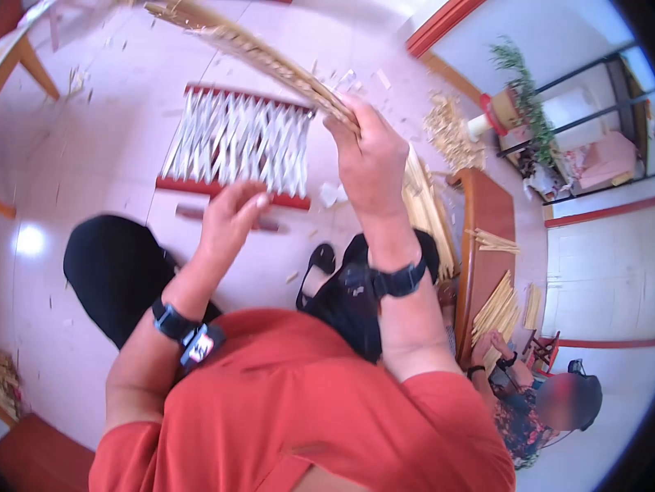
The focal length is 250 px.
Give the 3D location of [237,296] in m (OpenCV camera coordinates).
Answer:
(-0.288, 0.167, 0.772)

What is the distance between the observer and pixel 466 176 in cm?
99.1

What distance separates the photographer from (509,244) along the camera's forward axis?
1.00 m

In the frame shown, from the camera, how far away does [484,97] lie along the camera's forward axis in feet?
3.62

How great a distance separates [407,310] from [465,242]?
833mm

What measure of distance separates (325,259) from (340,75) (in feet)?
2.60

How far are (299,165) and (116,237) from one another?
203.3cm

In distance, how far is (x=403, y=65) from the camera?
112.3 cm

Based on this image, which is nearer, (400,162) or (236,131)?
(400,162)

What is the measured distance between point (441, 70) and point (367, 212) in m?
1.58

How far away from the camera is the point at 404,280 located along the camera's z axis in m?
0.28

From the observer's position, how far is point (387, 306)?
1.008ft

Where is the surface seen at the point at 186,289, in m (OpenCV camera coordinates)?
(-0.165, 0.053, 0.261)

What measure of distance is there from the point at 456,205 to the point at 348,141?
1.17 meters

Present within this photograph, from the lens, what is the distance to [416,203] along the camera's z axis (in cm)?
94.4

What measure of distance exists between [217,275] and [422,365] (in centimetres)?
27.2

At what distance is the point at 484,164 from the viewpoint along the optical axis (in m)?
1.38

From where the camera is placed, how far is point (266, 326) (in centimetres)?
35.4

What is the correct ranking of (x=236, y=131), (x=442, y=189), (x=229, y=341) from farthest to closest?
(x=442, y=189) > (x=236, y=131) > (x=229, y=341)

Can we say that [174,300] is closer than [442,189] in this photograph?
Yes

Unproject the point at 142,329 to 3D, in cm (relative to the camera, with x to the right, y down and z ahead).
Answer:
(-22.6, 10.8, 23.9)

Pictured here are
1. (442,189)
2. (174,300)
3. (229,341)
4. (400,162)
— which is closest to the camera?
(400,162)
